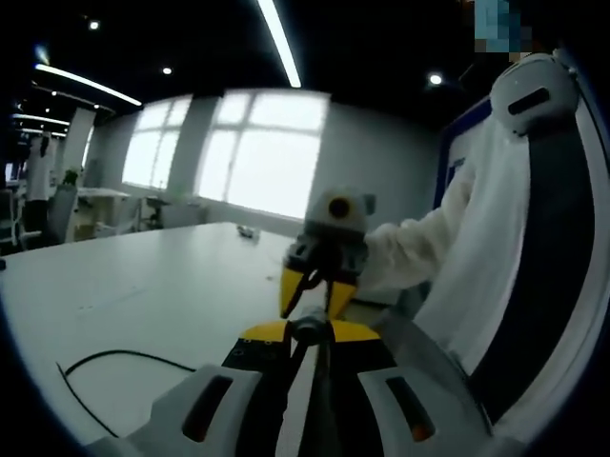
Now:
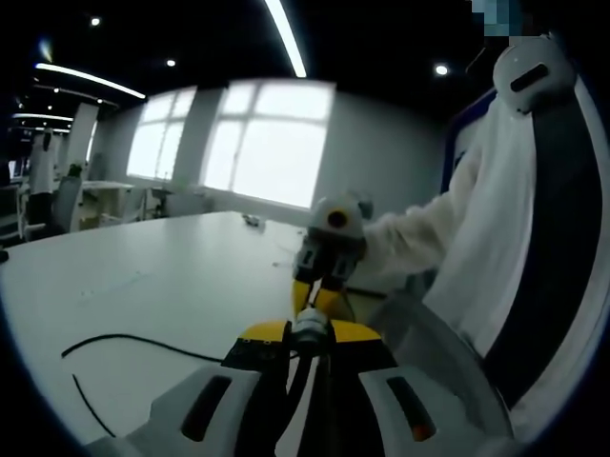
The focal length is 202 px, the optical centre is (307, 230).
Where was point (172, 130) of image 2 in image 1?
[168, 139]
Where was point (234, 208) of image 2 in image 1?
[229, 219]
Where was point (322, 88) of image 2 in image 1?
[317, 98]
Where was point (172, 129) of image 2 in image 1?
[167, 137]
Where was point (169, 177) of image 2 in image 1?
[164, 186]
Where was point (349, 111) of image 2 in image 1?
[343, 122]
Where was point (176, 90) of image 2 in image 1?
[172, 99]
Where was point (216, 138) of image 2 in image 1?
[211, 147]
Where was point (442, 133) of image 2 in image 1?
[436, 143]
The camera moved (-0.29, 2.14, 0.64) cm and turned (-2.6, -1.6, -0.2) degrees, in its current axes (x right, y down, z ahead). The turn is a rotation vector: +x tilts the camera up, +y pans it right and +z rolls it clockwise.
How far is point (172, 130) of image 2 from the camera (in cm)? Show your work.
In image 1: (168, 139)
Lens distortion: too large to triangulate
Depth by eye ≈ 252.7 cm
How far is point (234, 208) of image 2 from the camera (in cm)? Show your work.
In image 1: (229, 219)
Lens distortion: small
Corrected for the turn = (229, 219) rotated by (2.6, 1.6, 0.2) degrees = (235, 210)
Disparity in y = 210 - 208 = 2 px, too small to triangulate
Depth by eye ≈ 259.0 cm
